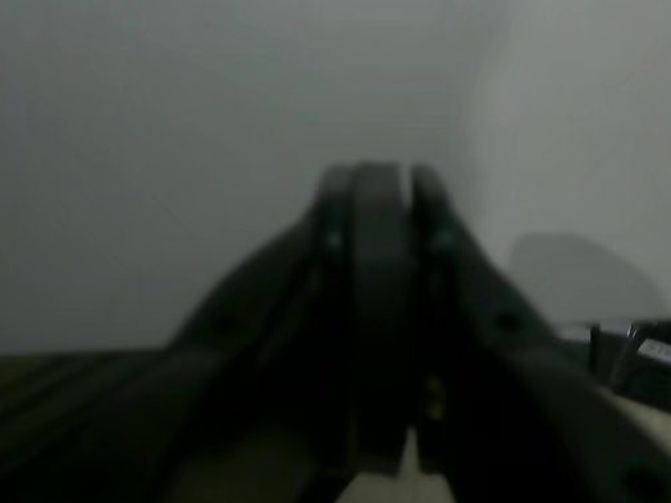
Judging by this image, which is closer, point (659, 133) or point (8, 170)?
point (659, 133)

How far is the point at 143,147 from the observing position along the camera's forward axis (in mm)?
199

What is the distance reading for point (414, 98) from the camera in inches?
6.65

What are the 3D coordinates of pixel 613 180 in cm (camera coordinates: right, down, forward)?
(6.3, -1.6, 15.8)

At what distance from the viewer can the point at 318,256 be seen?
98 mm

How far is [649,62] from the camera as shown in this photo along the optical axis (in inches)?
5.90

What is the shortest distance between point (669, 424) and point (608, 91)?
80.8cm

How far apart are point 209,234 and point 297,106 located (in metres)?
0.044

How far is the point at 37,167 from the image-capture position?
21.5cm

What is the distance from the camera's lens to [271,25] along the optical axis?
0.177m

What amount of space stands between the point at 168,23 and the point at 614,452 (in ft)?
0.523

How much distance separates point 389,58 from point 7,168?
0.123 metres

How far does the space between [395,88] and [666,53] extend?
60 millimetres

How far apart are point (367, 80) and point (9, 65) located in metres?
0.107

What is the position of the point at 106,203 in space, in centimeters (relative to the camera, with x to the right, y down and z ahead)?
(-6.5, -1.4, 20.9)

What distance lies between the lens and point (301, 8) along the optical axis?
17.4 cm

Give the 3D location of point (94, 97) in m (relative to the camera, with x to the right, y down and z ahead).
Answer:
(-0.066, -0.042, 0.201)

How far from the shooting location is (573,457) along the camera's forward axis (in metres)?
0.065

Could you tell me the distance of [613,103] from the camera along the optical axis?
15.4cm
